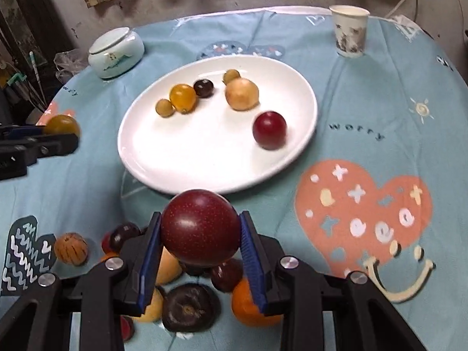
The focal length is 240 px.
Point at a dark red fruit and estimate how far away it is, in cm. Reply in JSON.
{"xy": [200, 225], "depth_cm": 9.6}
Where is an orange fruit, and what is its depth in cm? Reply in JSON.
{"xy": [245, 311], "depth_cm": 14.6}
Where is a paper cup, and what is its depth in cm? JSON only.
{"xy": [351, 19], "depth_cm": 27.2}
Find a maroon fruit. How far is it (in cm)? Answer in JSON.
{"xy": [226, 274], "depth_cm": 17.5}
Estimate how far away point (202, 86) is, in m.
0.333
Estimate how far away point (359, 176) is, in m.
0.207
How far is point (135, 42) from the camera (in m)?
0.477
